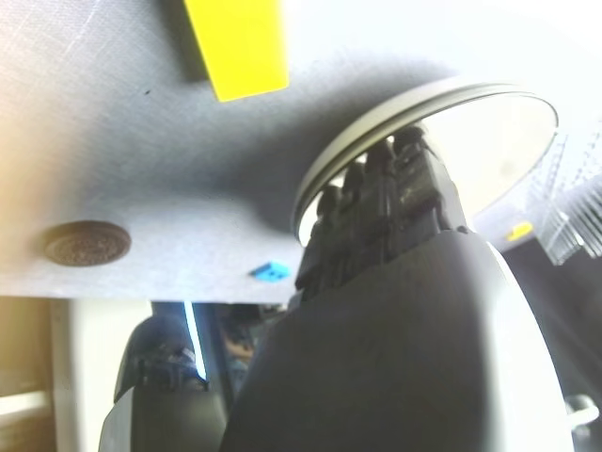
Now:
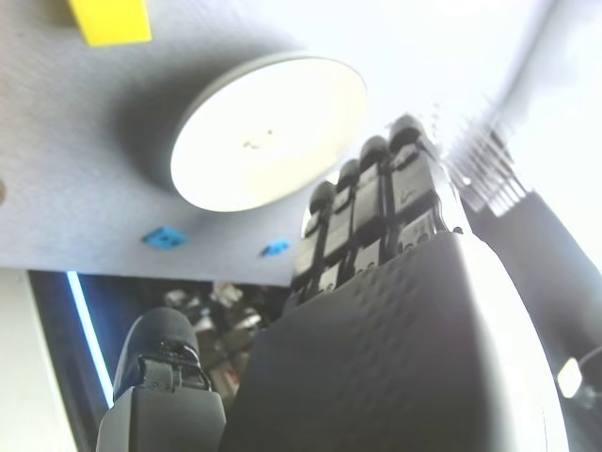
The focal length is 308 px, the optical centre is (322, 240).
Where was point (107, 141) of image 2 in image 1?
[228, 191]
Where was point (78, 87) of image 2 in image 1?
[204, 141]
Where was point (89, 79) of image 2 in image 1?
[216, 132]
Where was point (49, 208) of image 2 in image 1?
[169, 252]
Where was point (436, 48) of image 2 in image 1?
out of view
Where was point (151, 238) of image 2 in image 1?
[259, 273]
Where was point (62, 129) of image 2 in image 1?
[186, 183]
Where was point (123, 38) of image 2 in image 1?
[257, 88]
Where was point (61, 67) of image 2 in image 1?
[188, 122]
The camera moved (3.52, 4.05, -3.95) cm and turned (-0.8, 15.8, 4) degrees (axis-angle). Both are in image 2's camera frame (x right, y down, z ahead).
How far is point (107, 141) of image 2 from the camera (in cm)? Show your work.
Match in image 1: (228, 191)
Lens distortion: small
With the camera's turn undone = (228, 191) rotated by (0.8, -15.8, -4) degrees = (119, 190)
Disparity in y = 190 − 141 = 49 px
Pixels from centre = 190 − 240 = -50 px
Depth = (focal length × move down − pixels from centre × move ahead) ÷ disparity = (308 × 4.05 − (-50) × (-3.95)) ÷ 49 = (1247.4 − 197.5) ÷ 49 = 1049.9 ÷ 49 = 21.4 cm
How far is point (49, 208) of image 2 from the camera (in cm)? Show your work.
Match in image 1: (169, 252)
Lens distortion: small
With the camera's turn undone = (169, 252) rotated by (0.8, -15.8, -4) degrees = (44, 266)
Disparity in y = 266 − 208 = 58 px
Pixels from centre = 266 − 240 = 26 px
Depth = (focal length × move down − pixels from centre × move ahead) ÷ disparity = (308 × 4.05 − 26 × (-3.95)) ÷ 58 = (1247.4 − (-102.7)) ÷ 58 = 1350.1 ÷ 58 = 23.3 cm
